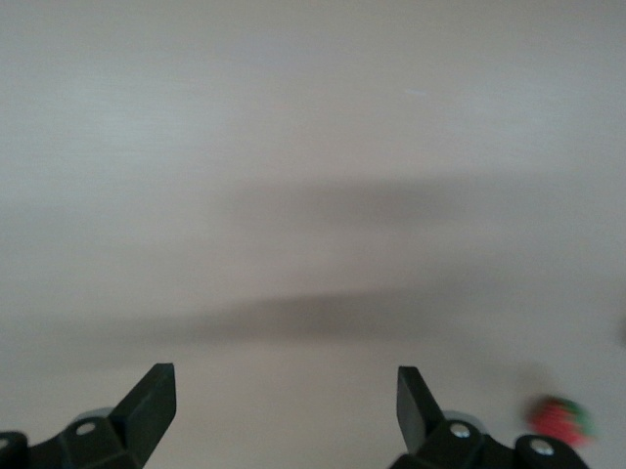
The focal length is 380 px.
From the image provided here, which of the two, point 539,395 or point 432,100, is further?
point 539,395

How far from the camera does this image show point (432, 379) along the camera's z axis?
0.908ft

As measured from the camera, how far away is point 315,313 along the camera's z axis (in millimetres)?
257

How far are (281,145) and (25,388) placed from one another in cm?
23.4

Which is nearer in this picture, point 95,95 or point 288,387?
point 95,95

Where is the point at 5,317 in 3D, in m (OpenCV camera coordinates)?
(-0.198, 0.052, 0.239)

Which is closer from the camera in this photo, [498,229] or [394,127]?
[394,127]

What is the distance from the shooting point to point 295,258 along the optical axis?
247 mm

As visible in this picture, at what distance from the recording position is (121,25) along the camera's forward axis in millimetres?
209

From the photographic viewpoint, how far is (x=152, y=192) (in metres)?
0.23

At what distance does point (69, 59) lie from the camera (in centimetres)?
21.0

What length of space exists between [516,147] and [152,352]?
0.28m

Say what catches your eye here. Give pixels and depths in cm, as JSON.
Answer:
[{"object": "strawberry", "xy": [561, 420], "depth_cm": 27.0}]

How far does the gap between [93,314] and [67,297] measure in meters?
0.02

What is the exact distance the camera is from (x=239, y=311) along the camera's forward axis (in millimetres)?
252

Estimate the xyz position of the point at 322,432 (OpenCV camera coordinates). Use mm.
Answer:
(5, 145, 278)

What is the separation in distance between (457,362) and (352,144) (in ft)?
0.57

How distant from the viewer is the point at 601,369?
0.948ft
